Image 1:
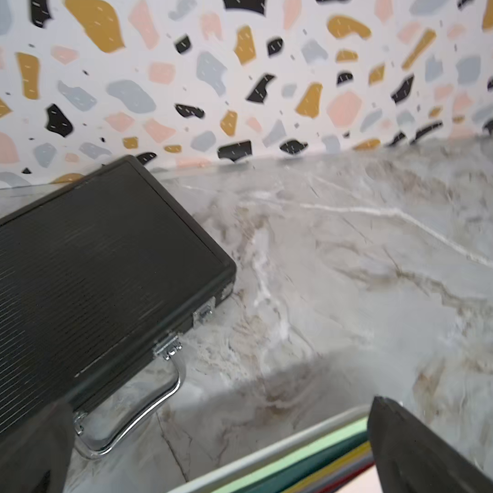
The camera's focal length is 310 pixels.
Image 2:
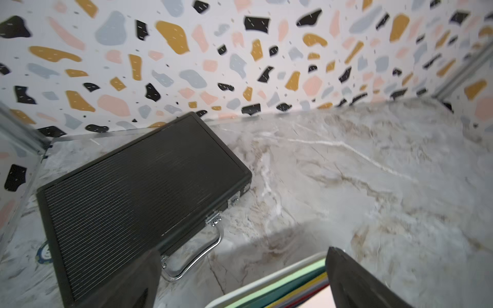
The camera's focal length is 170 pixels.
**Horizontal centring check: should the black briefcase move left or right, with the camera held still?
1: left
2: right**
2

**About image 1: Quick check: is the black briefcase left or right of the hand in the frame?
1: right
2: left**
2

